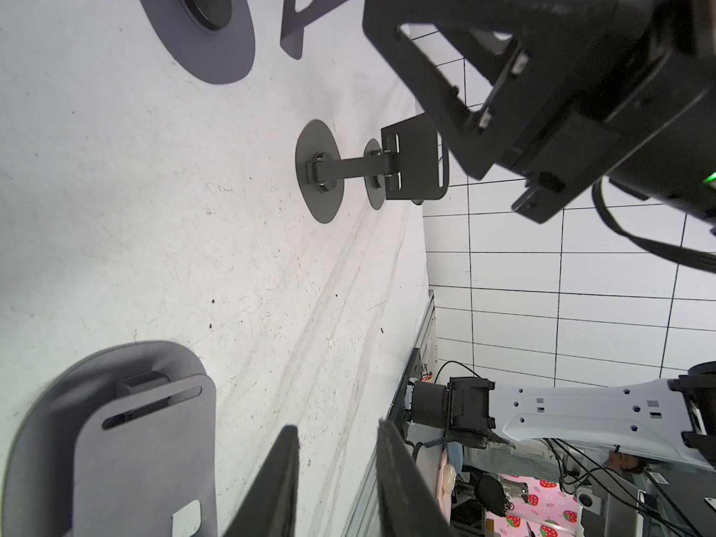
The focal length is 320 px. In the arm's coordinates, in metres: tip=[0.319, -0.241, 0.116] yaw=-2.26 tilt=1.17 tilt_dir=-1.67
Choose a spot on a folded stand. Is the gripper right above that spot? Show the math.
Folded stand: pixel (132, 436)
Where the gripper would land: (153, 392)
Gap right in the image ≈ -0.008 m
Gap up in the image ≈ -0.013 m
Image right, in the arm's axes = (cos(yaw), sin(yaw)) = (cos(-2.26), sin(-2.26)) = (-0.636, -0.772)
Image up, in the arm's axes = (-sin(yaw), cos(yaw)) = (0.772, -0.636)
Move = gap right · image right + gap up · image up = -0.008 · (-0.636, -0.772) + (-0.013) · (0.772, -0.636) = (-0.005, 0.014) m
New position = tip + move = (0.319, -0.241) + (-0.005, 0.014) = (0.314, -0.227) m
Length of the move = √((-0.005)² + 0.014²) = 0.015 m
Lined up (within 0.02 m)? 0.015 < 0.02, so yes
